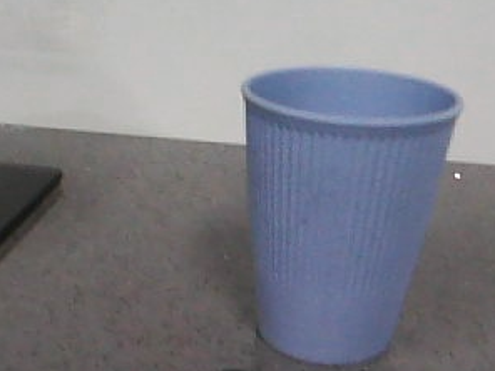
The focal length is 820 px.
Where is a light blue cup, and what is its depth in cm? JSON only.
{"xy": [348, 214], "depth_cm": 28.8}
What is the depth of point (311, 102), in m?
0.344
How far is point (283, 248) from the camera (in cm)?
30.6
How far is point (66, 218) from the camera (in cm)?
45.2
